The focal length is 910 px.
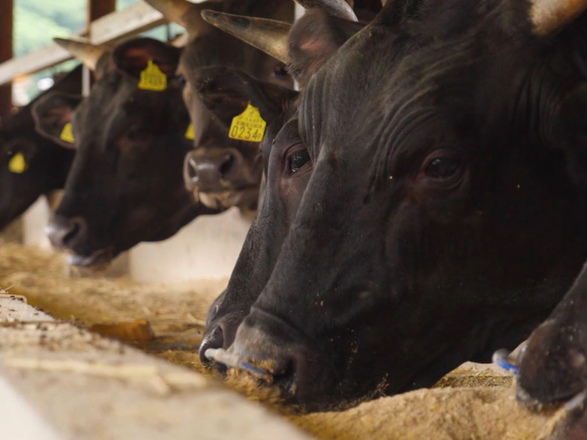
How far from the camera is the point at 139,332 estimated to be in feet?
14.3

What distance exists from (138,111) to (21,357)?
3923 mm

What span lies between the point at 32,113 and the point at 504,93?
5.93 metres

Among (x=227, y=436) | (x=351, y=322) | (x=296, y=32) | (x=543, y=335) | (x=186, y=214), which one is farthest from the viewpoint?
(x=186, y=214)

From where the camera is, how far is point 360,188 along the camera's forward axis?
231 centimetres

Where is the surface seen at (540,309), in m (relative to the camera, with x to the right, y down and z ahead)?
(0.68, 0.25, 2.50)

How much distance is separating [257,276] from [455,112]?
100cm

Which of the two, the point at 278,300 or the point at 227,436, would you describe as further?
the point at 278,300

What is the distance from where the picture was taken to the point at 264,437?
1.17m

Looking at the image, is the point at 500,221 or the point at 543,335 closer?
the point at 543,335

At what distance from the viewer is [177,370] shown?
59.0 inches

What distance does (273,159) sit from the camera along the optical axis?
3008 millimetres

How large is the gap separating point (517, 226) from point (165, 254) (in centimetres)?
487

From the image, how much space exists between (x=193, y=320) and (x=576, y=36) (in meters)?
2.94

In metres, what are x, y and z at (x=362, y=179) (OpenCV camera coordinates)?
(0.18, -0.10, 2.32)

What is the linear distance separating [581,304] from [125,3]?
14.5m

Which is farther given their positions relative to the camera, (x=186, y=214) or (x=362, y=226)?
(x=186, y=214)

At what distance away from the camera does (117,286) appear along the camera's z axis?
6.80 m

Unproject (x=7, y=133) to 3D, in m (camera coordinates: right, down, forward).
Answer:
(-2.54, -0.77, 8.09)

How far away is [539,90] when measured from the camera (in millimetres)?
2414

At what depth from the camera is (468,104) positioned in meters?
2.38

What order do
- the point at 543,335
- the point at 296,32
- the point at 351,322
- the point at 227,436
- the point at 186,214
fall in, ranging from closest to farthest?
the point at 227,436 < the point at 543,335 < the point at 351,322 < the point at 296,32 < the point at 186,214

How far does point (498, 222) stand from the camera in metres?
2.38
